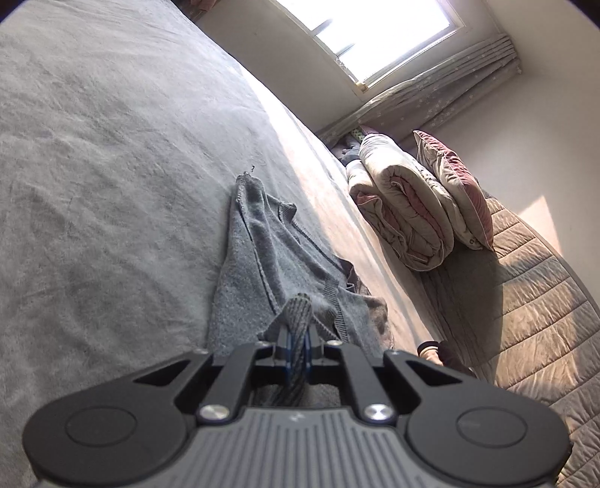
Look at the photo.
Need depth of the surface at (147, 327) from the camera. 5.7 in
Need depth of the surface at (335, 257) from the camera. 18.1 in
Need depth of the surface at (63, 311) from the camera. 4.1 in
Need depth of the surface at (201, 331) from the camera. 6.9 in
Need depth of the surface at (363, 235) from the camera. 30.2 in
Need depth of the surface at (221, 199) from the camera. 11.5 in
